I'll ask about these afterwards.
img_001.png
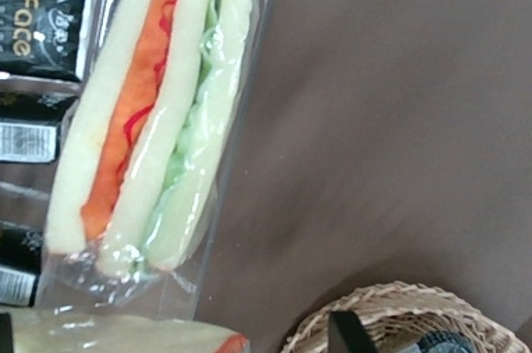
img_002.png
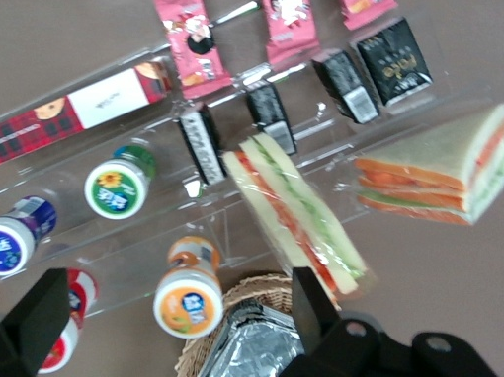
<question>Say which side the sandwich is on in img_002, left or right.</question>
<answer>Right.</answer>
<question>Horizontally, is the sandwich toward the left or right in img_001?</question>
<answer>Left.</answer>
